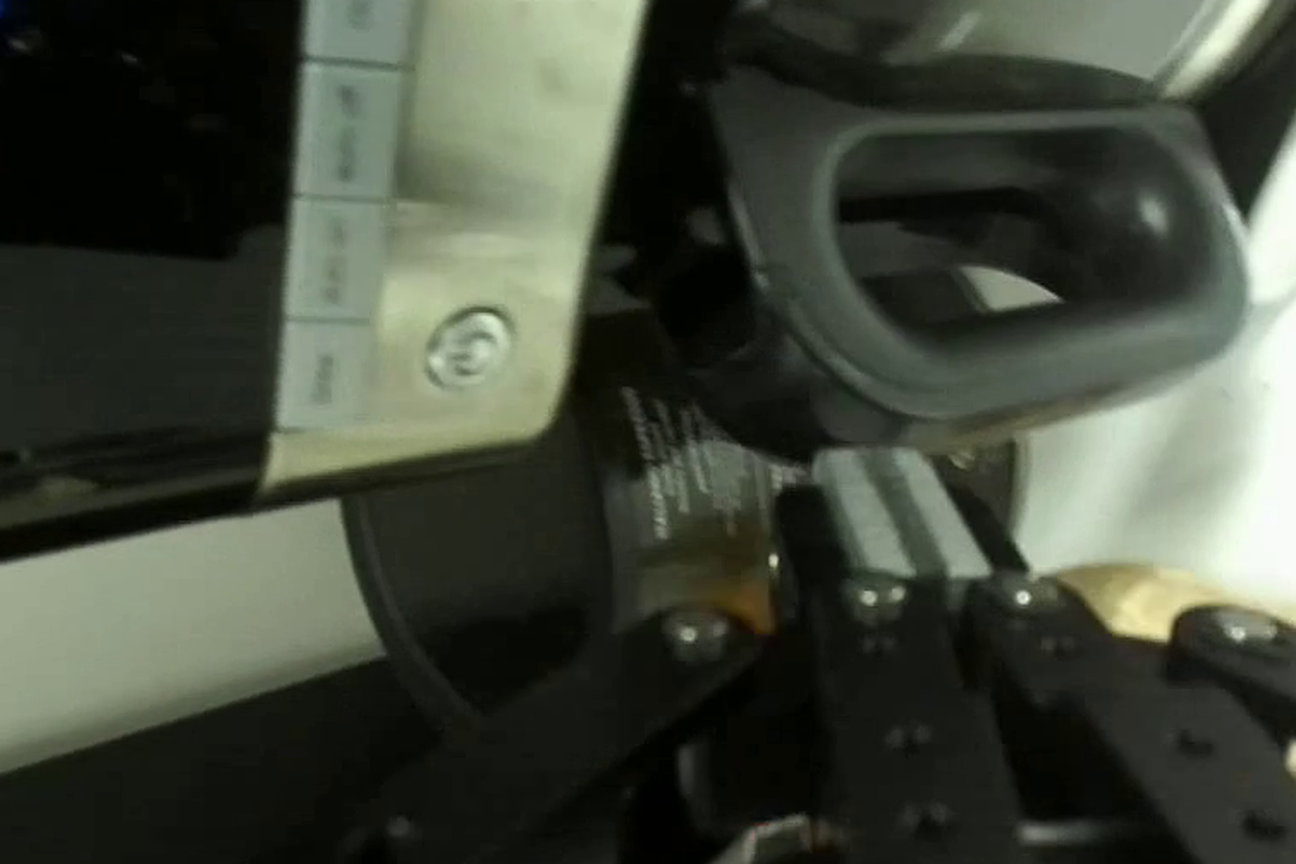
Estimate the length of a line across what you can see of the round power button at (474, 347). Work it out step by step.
Real size ≈ 1.3 cm
Endpoints: (427, 347), (511, 347)
Apparent size = 511 - 427 = 84 px
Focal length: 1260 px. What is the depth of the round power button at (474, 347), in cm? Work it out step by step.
Depth = focal length * real size / apparent size = 1260 * 1.3 / 84 = 19.5 cm
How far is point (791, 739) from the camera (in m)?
0.124
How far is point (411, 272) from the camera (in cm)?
16.9
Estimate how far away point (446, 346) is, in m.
0.179
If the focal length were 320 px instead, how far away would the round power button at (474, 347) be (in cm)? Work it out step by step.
Depth = focal length * real size / apparent size = 320 * 1.3 / 84 = 5.0 cm
